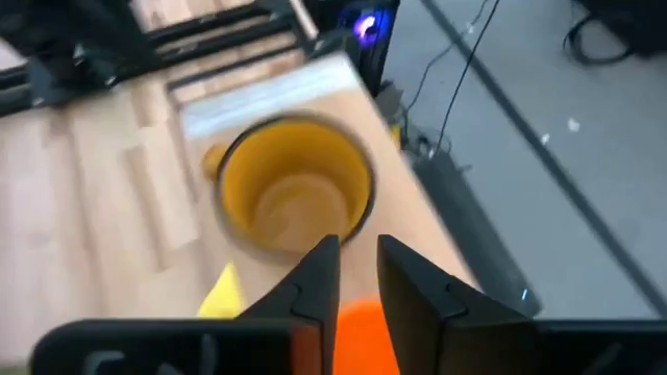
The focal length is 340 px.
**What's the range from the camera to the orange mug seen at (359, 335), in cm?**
Its depth is about 22.3 cm.

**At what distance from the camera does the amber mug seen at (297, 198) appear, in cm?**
28.1 cm from the camera.

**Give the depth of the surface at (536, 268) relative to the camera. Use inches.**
I'd estimate 50.0 in.

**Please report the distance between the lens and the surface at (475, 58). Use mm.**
1684 mm or so.

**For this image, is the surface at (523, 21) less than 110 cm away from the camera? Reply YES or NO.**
NO

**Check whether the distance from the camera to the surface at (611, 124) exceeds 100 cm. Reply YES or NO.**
YES

